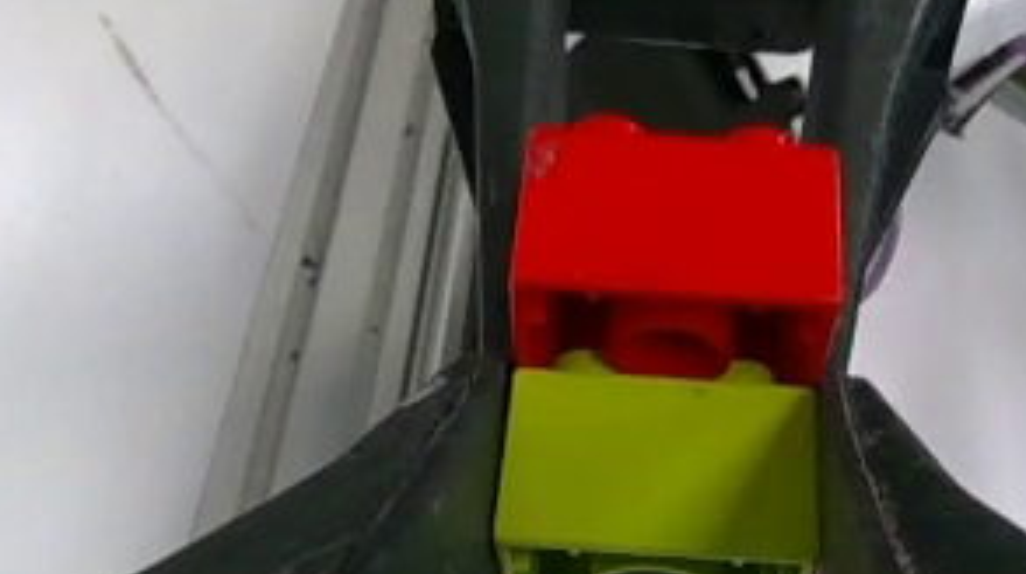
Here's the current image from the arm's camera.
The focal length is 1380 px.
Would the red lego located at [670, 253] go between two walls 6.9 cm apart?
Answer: Yes.
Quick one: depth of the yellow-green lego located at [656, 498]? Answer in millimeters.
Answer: About 134 mm.
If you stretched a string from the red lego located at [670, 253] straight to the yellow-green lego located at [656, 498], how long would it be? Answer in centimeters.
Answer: About 2.4 cm.
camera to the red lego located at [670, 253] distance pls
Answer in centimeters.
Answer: About 13.4 cm.
